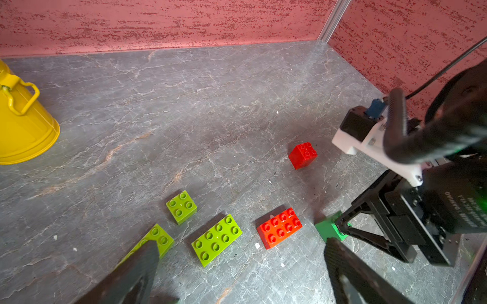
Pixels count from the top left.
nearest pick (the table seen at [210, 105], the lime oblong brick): lime oblong brick
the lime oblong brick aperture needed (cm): 3.2
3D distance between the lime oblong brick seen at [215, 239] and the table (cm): 26.1
